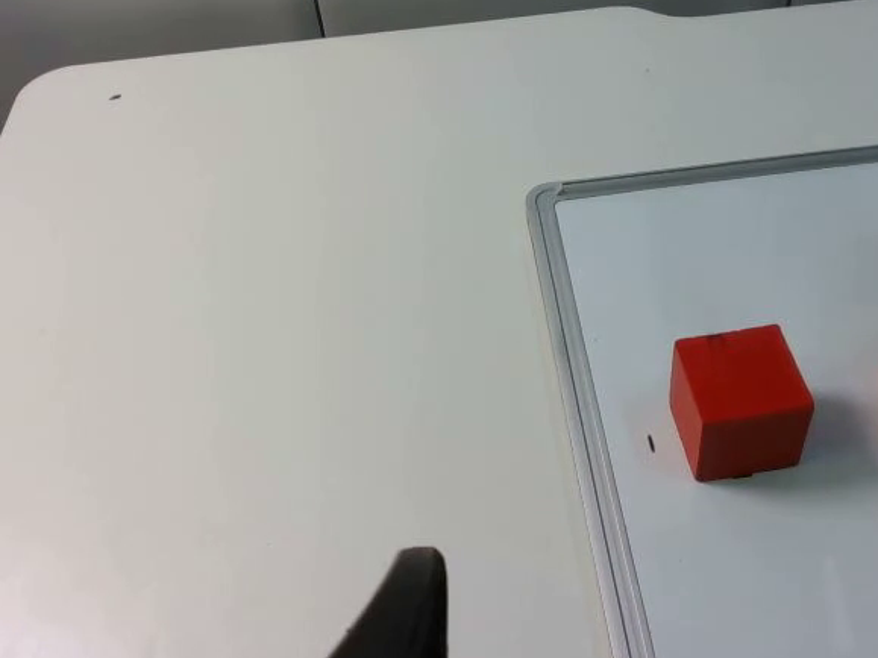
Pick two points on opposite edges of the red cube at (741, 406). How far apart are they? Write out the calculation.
Real span ≈ 6.8 cm
Edges: (730, 332), (752, 473)
Span in pixels = √((752 - 730)² + (473 - 332)²) = 143 px
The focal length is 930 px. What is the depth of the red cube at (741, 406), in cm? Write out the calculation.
Distance from the camera = focal length × real span / span in pixels = 930 × 6.8 / 143 = 44.2 cm
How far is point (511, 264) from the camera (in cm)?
56.1
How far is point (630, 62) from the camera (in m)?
0.701
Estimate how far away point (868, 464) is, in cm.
44.8
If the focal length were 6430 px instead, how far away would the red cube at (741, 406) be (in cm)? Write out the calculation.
Distance from the camera = focal length × real span / span in pixels = 6430 × 6.8 / 143 = 305.8 cm
